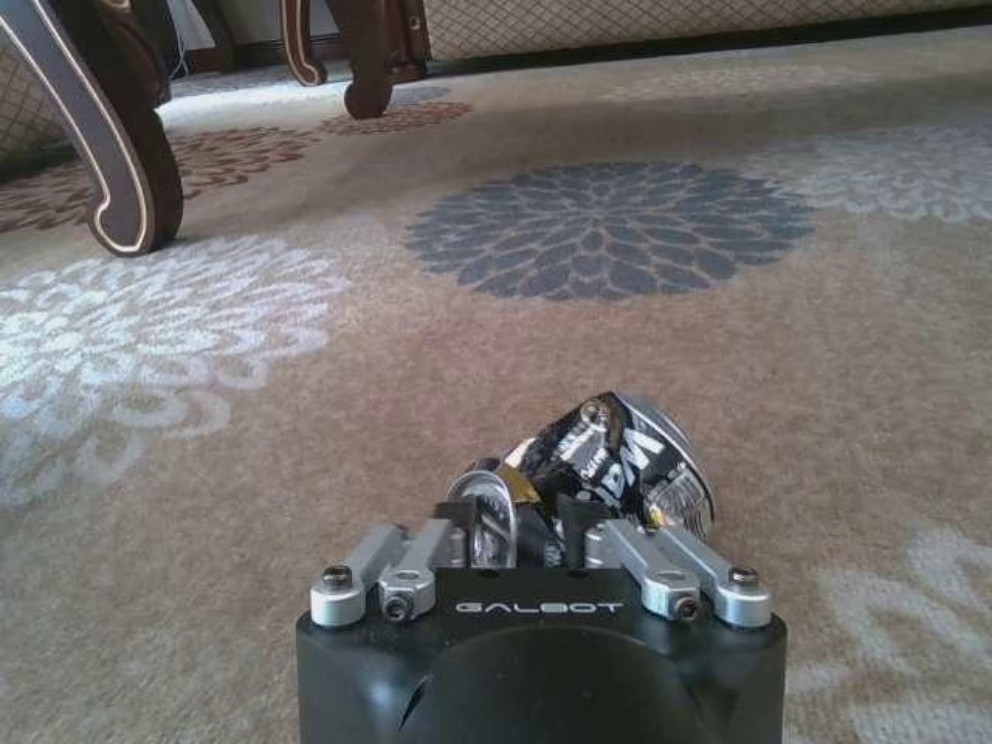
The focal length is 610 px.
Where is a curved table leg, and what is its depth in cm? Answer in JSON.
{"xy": [59, 34], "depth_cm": 53.0}
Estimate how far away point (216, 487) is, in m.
0.311
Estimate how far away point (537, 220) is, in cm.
59.0
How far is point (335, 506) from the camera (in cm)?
29.0
